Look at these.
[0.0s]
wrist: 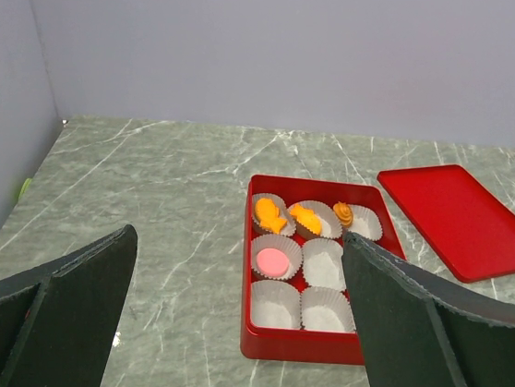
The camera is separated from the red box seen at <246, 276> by 41 centimetres.
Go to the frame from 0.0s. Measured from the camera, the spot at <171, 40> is 64 centimetres away.
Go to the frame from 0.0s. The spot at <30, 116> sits 59 centimetres from the camera.
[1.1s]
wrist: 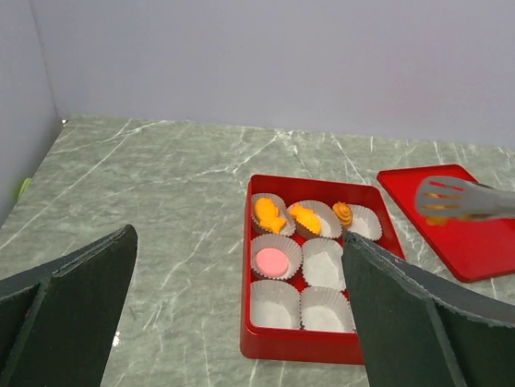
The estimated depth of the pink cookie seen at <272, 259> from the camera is 49 centimetres.
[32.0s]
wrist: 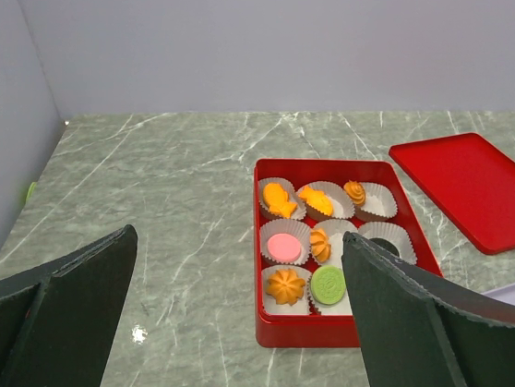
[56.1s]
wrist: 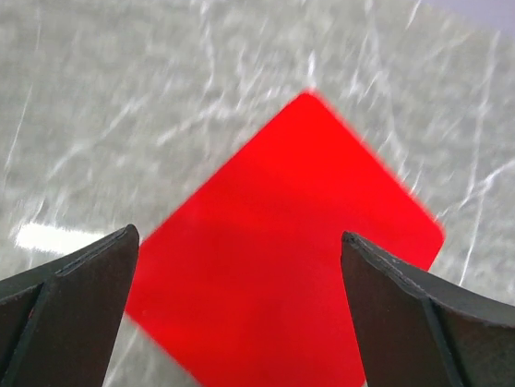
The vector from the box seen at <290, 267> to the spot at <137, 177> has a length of 17 centimetres.
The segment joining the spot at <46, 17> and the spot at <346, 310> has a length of 40 centimetres.
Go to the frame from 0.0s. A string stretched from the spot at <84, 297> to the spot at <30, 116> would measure 61 centimetres.
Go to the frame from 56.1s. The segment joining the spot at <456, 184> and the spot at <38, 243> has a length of 47 centimetres.
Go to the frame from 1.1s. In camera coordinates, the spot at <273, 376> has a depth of 38 centimetres.
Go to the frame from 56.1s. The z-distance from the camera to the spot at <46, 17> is 36 centimetres.
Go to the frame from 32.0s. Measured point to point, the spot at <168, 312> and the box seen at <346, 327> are 20 centimetres apart.
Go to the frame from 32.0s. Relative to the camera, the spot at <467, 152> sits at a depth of 66 centimetres.
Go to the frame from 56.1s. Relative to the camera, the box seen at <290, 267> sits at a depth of 28 centimetres.
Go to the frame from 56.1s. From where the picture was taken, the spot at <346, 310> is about 29 centimetres away.
